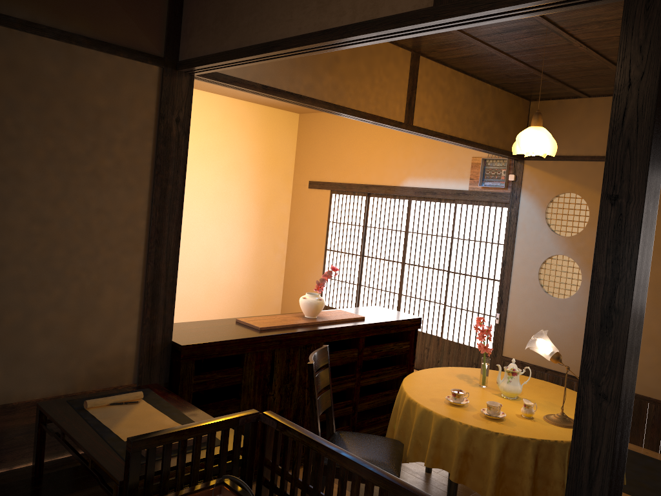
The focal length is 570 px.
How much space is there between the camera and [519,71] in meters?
4.69

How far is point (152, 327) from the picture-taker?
309cm

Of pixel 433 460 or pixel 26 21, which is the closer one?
pixel 26 21

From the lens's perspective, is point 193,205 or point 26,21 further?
point 193,205

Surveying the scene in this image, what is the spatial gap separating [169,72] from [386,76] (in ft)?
5.82

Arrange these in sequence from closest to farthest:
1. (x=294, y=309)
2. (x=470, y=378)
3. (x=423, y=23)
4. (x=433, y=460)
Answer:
(x=423, y=23)
(x=433, y=460)
(x=470, y=378)
(x=294, y=309)

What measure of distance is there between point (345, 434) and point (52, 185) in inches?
82.4

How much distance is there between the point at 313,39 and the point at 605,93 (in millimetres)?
3899

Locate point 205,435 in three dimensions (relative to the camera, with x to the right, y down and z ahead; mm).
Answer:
(-520, 850, 2382)

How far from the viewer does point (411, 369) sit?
15.2 feet

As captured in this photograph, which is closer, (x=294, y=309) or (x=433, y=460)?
(x=433, y=460)

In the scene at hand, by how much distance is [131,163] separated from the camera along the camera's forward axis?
9.63 ft

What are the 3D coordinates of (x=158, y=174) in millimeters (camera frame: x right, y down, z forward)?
(-911, -300, 3032)

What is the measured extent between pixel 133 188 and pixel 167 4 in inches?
38.4

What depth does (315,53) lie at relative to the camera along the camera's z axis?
7.90 feet

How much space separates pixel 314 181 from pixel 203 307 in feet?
7.44

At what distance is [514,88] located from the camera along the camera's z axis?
5297mm

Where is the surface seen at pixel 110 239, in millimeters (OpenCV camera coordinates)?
(-1117, 40, 2899)

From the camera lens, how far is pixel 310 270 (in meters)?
7.98

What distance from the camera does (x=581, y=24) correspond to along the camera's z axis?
348 cm

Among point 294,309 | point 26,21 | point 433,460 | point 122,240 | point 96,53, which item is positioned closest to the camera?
point 26,21

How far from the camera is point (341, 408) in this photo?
410 cm

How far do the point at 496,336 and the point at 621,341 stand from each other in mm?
4675
